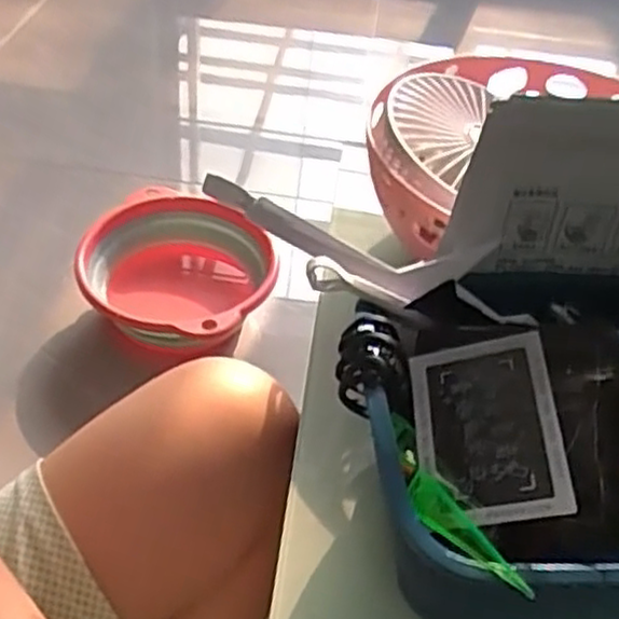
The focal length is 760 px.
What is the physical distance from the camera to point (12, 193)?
1318 mm

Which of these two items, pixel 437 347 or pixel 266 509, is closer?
pixel 437 347

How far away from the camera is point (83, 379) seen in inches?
39.42

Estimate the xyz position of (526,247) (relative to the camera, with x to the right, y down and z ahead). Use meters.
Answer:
(0.116, -0.033, 0.409)

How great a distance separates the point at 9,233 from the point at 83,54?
61.6 cm

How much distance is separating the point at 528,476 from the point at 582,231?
0.152m

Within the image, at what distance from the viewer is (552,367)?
0.334 m

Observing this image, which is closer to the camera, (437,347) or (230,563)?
(437,347)

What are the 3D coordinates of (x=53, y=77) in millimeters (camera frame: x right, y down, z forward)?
(-534, -484, 1547)

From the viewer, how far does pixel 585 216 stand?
396 mm

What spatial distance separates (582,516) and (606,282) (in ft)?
0.551

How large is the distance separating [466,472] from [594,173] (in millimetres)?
162

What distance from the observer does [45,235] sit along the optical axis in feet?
3.945

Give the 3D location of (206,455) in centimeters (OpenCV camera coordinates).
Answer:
(-6.4, 9.1, 47.5)

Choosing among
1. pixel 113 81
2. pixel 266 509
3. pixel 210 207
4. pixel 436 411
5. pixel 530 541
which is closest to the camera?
pixel 530 541

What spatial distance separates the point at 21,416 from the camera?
979 millimetres

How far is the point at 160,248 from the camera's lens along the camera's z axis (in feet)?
3.890

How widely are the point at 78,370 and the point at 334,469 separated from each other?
643 mm

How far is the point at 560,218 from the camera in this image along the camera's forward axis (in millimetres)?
398

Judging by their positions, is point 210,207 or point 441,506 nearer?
point 441,506

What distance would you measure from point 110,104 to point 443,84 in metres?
1.168

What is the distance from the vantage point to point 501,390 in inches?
13.16

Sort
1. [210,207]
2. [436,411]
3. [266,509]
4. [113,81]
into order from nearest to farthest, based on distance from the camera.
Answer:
1. [436,411]
2. [266,509]
3. [210,207]
4. [113,81]
